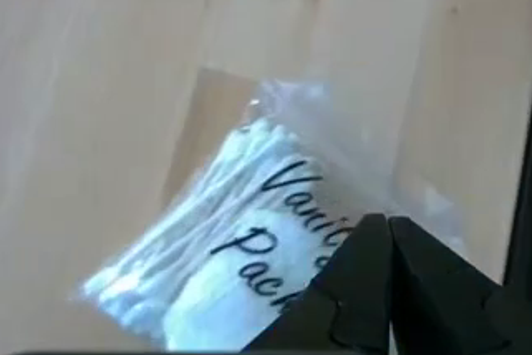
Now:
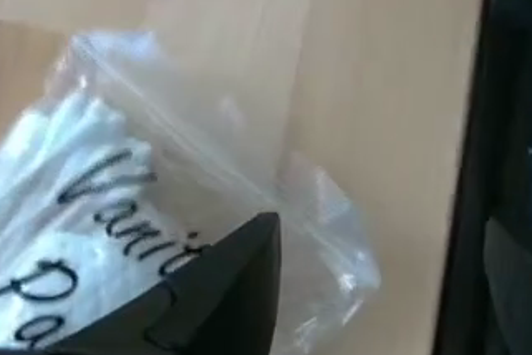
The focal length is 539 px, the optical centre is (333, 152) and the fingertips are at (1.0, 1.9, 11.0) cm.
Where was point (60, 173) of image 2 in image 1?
[256, 172]
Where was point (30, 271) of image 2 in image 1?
[245, 233]
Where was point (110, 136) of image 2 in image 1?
[290, 150]
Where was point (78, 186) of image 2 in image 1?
[272, 181]
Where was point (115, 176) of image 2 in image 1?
[296, 176]
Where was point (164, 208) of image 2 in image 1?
[327, 199]
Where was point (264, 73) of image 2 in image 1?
[386, 112]
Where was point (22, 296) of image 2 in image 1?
[241, 249]
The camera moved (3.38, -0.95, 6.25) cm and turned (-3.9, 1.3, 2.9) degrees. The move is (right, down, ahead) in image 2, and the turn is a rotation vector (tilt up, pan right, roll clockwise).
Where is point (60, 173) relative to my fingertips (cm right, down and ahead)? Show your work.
Match in image 1: (256, 172)
Lens distortion: small
With the camera's turn undone = (256, 172) rotated by (3.9, -1.3, -2.9) degrees = (244, 140)
Disparity in x = 244 - 60 = 184 px
Pixels from centre = 244 - 333 = -89 px
Depth = (focal length * move right - pixels from centre * move ahead) / disparity = (539 * 3.38 - (-89) * 6.25) / 184 = (1821.82 - (-556.25)) / 184 = 2378.07 / 184 = 12.9 cm
Right of the camera = (x - centre x) * depth / focal length = (60 - 333) * 12.9 / 539 = -6.5 cm
Down from the camera = (y - centre y) * depth / focal length = (173 - 152) * 12.9 / 539 = 0.5 cm
Offset = (right, down, depth) - fingertips = (-6.5, 0.5, 12.9) - (1.0, 1.9, 11.0) = (-7.5, -1.4, 1.9) cm
If I closed now, would that point be between the fingertips? no
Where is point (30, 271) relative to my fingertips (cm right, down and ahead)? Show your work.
Match in image 1: (245, 233)
Lens distortion: small
With the camera's turn undone = (245, 233) rotated by (3.9, -1.3, -2.9) degrees = (236, 201)
Disparity in x = 236 - 30 = 206 px
Pixels from centre = 236 - 333 = -97 px
Depth = (focal length * move right - pixels from centre * move ahead) / disparity = (539 * 3.38 - (-97) * 6.25) / 206 = (1821.82 - (-606.25)) / 206 = 2428.07 / 206 = 11.8 cm
Right of the camera = (x - centre x) * depth / focal length = (30 - 333) * 11.8 / 539 = -6.6 cm
Down from the camera = (y - centre y) * depth / focal length = (271 - 152) * 11.8 / 539 = 2.6 cm
Offset = (right, down, depth) - fingertips = (-6.6, 2.6, 11.8) - (1.0, 1.9, 11.0) = (-7.6, 0.7, 0.8) cm
If I closed now, would that point be between the fingertips? no
